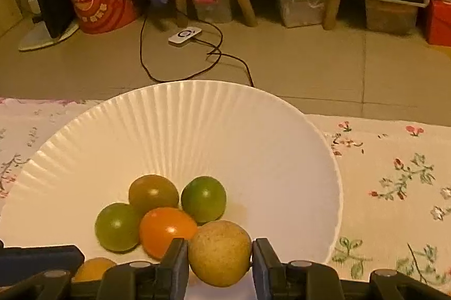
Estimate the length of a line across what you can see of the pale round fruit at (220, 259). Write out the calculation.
Physical size ~ 2.6 cm
Endpoints: (220, 220), (220, 287)
Size in pixels = 287 - 220 = 67 px
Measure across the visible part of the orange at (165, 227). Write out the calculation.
Physical size ~ 3.2 cm
Endpoints: (141, 245), (186, 213)
Size in pixels = sqrt((186 - 141)**2 + (245 - 213)**2) = 55 px
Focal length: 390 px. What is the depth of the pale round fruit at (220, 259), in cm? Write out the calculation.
Depth = focal length * physical size / size in pixels = 390 * 2.6 / 67 = 15.1 cm
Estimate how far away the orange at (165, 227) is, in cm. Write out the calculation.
Depth = focal length * physical size / size in pixels = 390 * 3.2 / 55 = 22.7 cm
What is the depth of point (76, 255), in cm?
18.2
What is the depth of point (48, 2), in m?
1.153
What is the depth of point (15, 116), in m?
0.378
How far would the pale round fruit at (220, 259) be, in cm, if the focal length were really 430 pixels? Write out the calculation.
Depth = focal length * physical size / size in pixels = 430 * 2.6 / 67 = 16.7 cm
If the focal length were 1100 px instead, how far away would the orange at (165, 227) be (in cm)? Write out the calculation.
Depth = focal length * physical size / size in pixels = 1100 * 3.2 / 55 = 64.0 cm
